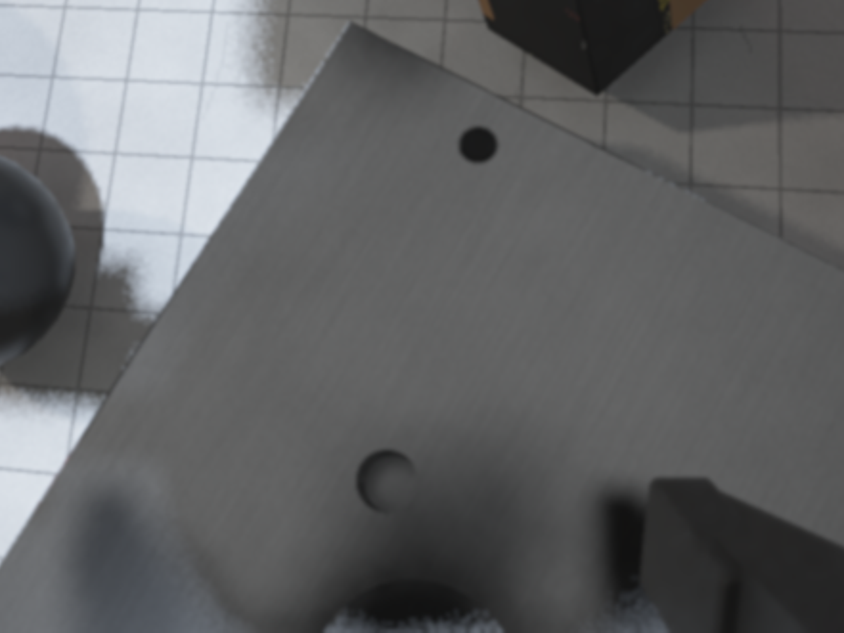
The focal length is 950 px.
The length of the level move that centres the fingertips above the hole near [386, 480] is 1 cm.
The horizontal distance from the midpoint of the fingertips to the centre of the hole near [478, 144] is 6 cm.
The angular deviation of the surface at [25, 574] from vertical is 90 deg.
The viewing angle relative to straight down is 12 deg.
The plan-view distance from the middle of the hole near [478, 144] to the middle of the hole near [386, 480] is 6 cm.
